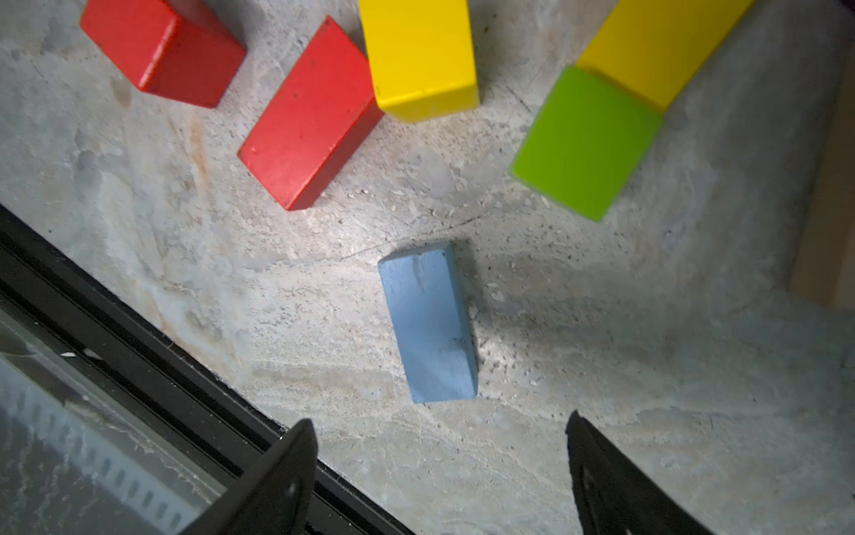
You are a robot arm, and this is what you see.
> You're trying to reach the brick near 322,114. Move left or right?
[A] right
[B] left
B
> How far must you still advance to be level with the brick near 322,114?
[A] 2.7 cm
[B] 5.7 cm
B
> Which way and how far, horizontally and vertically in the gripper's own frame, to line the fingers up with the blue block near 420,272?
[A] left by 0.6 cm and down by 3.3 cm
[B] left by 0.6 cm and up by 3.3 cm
B
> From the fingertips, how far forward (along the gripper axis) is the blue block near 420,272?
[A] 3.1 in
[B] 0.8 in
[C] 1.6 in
C
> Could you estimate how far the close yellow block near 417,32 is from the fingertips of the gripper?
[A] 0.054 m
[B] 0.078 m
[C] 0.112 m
C
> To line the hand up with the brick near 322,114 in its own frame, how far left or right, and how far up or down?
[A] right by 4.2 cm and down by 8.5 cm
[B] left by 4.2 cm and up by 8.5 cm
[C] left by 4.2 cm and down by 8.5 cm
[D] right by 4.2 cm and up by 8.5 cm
B
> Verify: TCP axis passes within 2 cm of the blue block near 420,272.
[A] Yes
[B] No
B
